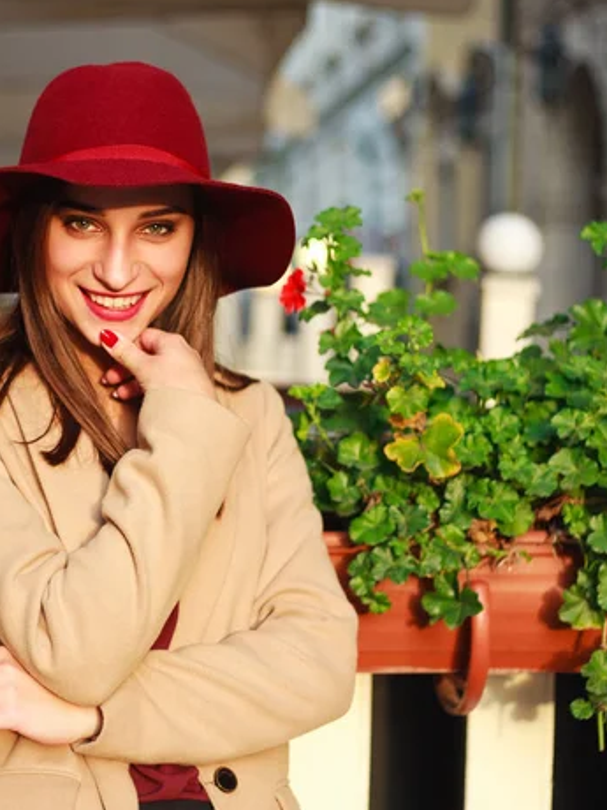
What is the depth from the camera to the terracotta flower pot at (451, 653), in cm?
181.3
